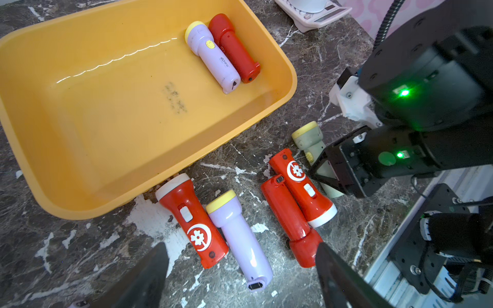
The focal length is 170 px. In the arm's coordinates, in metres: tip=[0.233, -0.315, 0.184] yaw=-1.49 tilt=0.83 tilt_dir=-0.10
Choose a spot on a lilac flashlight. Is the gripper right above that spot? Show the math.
Lilac flashlight: pixel (240, 240)
Where the gripper would land: (221, 231)
Error right in the picture ≈ 0.025 m
Error up in the picture ≈ -0.010 m
Picture right, in the arm's axes = (cos(yaw), sin(yaw)) = (cos(-1.49), sin(-1.49)) = (0.081, -0.997)
Picture up, in the arm's axes = (-sin(yaw), cos(yaw)) = (0.997, 0.081)
Move = error right × picture right + error up × picture up = 0.025 × (0.081, -0.997) + (-0.010) × (0.997, 0.081) = (-0.008, -0.026) m
Goal = tip + move = (0.233, -0.315) + (-0.008, -0.026) = (0.225, -0.341) m
Distance to move = √((-0.008)² + (-0.026)²) = 0.027 m
Lined up (within 0.02 m)? 0.027 ≥ 0.02, so no
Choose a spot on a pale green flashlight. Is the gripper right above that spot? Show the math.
Pale green flashlight: pixel (308, 138)
Where the gripper would land: (221, 231)
Error right in the picture ≈ 0.139 m
Error up in the picture ≈ 0.132 m
Picture right, in the arm's axes = (cos(yaw), sin(yaw)) = (cos(-1.49), sin(-1.49)) = (0.081, -0.997)
Picture up, in the arm's axes = (-sin(yaw), cos(yaw)) = (0.997, 0.081)
Move = error right × picture right + error up × picture up = 0.139 × (0.081, -0.997) + 0.132 × (0.997, 0.081) = (0.143, -0.128) m
Goal = tip + move = (0.233, -0.315) + (0.143, -0.128) = (0.376, -0.443) m
Distance to move = √(0.143² + (-0.128)²) = 0.192 m
Lined up (within 0.02 m)? 0.192 ≥ 0.02, so no
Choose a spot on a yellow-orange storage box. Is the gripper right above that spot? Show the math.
Yellow-orange storage box: pixel (291, 79)
Where the gripper would land: (221, 231)
Error right in the picture ≈ 0.096 m
Error up in the picture ≈ 0.206 m
Picture right, in the arm's axes = (cos(yaw), sin(yaw)) = (cos(-1.49), sin(-1.49)) = (0.081, -0.997)
Picture up, in the arm's axes = (-sin(yaw), cos(yaw)) = (0.997, 0.081)
Move = error right × picture right + error up × picture up = 0.096 × (0.081, -0.997) + 0.206 × (0.997, 0.081) = (0.213, -0.079) m
Goal = tip + move = (0.233, -0.315) + (0.213, -0.079) = (0.446, -0.394) m
Distance to move = √(0.213² + (-0.079)²) = 0.227 m
Lined up (within 0.02 m)? 0.227 ≥ 0.02, so no
